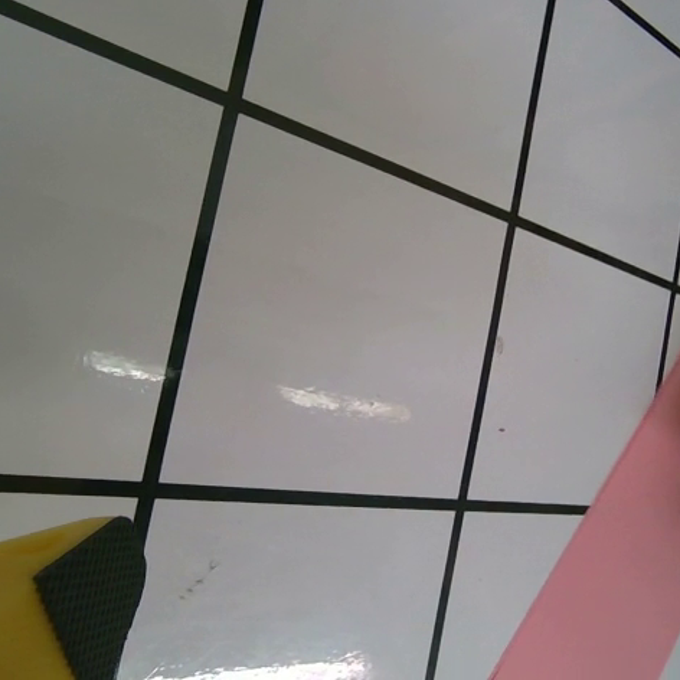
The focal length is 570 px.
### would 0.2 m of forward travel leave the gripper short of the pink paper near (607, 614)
no

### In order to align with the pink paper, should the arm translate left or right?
right

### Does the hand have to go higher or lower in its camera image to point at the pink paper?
down

